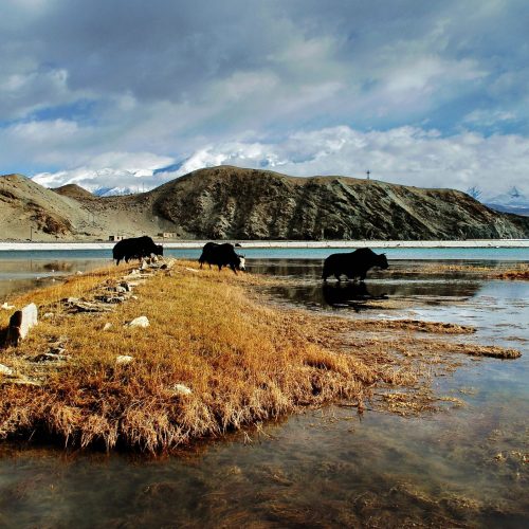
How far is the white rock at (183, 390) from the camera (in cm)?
862.5
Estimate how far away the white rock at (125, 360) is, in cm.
939.1
